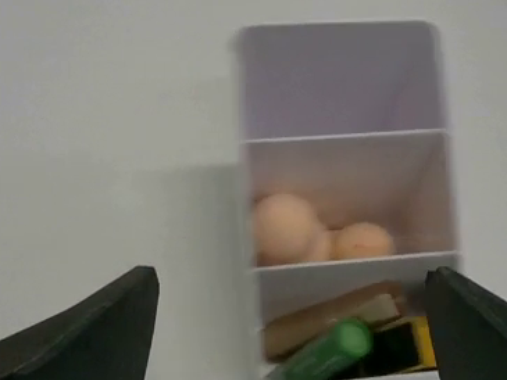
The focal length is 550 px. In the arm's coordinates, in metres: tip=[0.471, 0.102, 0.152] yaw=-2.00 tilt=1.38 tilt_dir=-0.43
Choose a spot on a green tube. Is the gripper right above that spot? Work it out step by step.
Green tube: at (347, 343)
Going straight down, the gripper lands at: (282, 366)
Error right in the picture ≈ 0.027 m
Error up in the picture ≈ 0.008 m
Picture right, in the arm's axes = (cos(yaw), sin(yaw)) = (cos(-2.00), sin(-2.00)) = (-0.416, -0.909)
Picture up, in the arm's axes = (-sin(yaw), cos(yaw)) = (0.909, -0.416)
Move = error right · picture right + error up · picture up = 0.027 · (-0.416, -0.909) + 0.008 · (0.909, -0.416) = (-0.004, -0.028) m
Goal = tip + move = (0.471, 0.102) + (-0.004, -0.028) = (0.467, 0.074) m
Length of the move = √((-0.004)² + (-0.028)²) = 0.028 m
Lined up (within 0.02 m)? 0.028 ≥ 0.02, so no
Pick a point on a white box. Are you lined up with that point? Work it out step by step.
White box: at (343, 118)
Going straight down, the gripper lands at: (282, 366)
Error right in the picture ≈ 0.031 m
Error up in the picture ≈ 0.130 m
Picture right, in the arm's axes = (cos(yaw), sin(yaw)) = (cos(-2.00), sin(-2.00)) = (-0.416, -0.909)
Picture up, in the arm's axes = (-sin(yaw), cos(yaw)) = (0.909, -0.416)
Move = error right · picture right + error up · picture up = 0.031 · (-0.416, -0.909) + 0.130 · (0.909, -0.416) = (0.105, -0.082) m
Goal = tip + move = (0.471, 0.102) + (0.105, -0.082) = (0.576, 0.020) m
Length of the move = √(0.105² + (-0.082)²) = 0.133 m
Lined up (within 0.02 m)? 0.133 ≥ 0.02, so no
